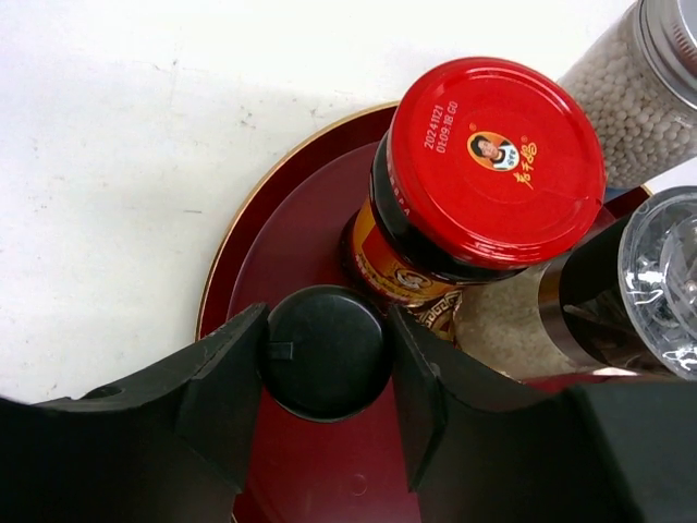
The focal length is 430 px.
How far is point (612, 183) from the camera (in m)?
0.18
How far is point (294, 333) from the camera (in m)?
0.13
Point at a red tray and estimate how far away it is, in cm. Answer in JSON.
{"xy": [316, 473], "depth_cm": 21.8}
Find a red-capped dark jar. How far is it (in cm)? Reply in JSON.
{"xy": [487, 180], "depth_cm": 11.9}
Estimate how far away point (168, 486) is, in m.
0.07
